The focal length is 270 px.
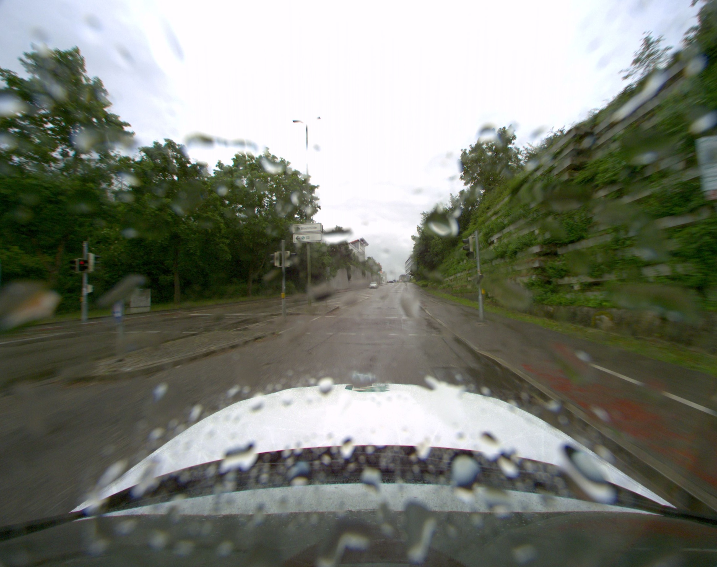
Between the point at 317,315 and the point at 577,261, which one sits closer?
the point at 577,261

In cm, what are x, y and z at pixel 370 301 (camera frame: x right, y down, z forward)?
(59, 156, 2137)

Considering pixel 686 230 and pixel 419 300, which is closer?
pixel 686 230

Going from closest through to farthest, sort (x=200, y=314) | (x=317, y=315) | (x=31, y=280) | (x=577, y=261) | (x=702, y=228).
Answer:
(x=702, y=228) < (x=577, y=261) < (x=317, y=315) < (x=200, y=314) < (x=31, y=280)

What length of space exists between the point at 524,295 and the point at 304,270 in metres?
30.2

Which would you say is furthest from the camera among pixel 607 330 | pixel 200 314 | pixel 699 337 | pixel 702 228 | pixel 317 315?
pixel 200 314

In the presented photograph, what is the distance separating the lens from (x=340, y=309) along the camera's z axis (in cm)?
1536

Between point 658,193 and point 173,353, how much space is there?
38.0 feet

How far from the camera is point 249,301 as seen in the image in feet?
76.6

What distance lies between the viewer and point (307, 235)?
13714 millimetres

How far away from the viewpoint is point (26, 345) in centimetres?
733

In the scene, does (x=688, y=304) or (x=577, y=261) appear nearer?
(x=688, y=304)

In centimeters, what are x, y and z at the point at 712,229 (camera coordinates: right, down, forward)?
(692, -103, 531)

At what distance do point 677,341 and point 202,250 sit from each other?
23859 millimetres

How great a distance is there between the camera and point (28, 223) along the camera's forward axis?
1138cm

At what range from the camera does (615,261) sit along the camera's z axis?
25.2 feet

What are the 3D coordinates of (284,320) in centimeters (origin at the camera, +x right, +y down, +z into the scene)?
(-318, 153, 1075)

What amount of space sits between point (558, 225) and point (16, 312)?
2724 centimetres

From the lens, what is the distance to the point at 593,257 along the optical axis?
8.31m

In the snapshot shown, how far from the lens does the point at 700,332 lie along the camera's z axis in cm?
486

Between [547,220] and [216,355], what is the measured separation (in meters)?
12.6

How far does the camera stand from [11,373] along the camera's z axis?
4.77 m

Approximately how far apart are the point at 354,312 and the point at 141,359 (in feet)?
32.8
